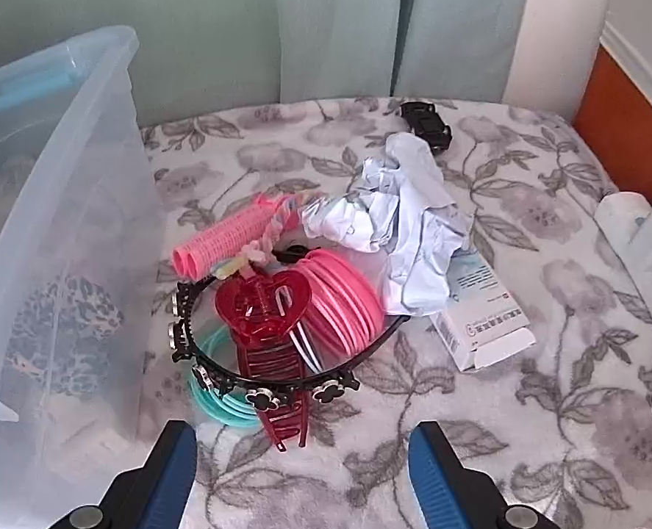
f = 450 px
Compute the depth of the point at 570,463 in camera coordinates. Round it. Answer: approx. 0.22 m
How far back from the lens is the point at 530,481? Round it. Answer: approx. 0.21 m
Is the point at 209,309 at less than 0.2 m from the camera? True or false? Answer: false
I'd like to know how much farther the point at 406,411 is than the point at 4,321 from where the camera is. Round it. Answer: approx. 0.14 m
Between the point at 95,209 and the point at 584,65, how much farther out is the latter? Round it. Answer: approx. 0.20 m
